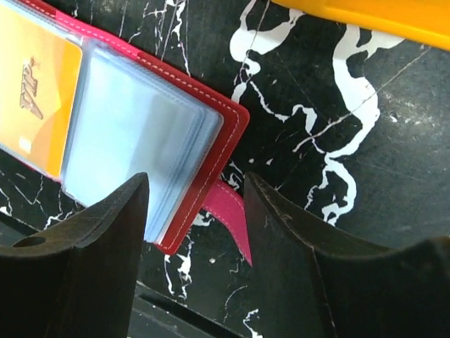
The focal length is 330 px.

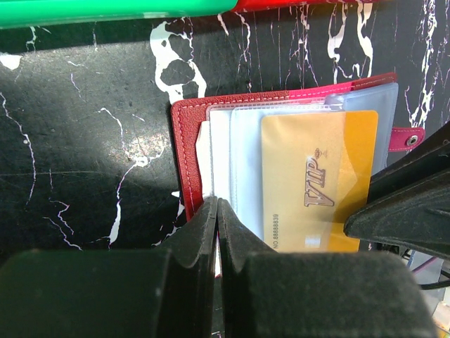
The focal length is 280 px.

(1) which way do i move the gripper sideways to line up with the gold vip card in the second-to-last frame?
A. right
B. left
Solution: B
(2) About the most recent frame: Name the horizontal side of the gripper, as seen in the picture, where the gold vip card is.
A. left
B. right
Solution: B
